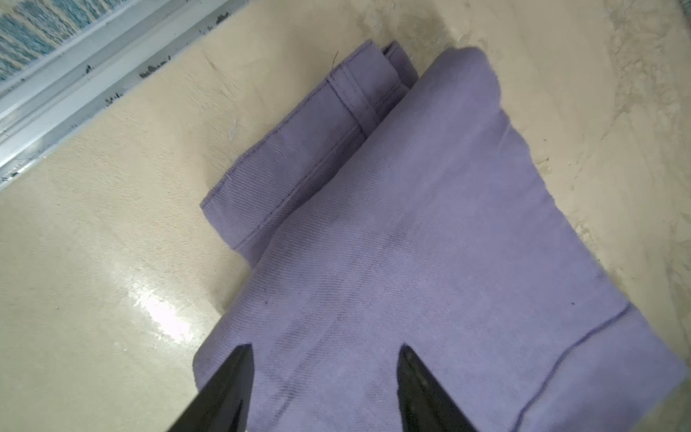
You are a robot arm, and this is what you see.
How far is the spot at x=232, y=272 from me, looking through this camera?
172mm.
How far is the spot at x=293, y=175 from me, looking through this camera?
175mm.
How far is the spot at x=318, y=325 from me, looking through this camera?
162mm.
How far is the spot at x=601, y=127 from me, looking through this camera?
266mm.
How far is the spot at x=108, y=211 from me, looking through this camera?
151mm.
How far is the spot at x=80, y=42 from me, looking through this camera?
164mm.
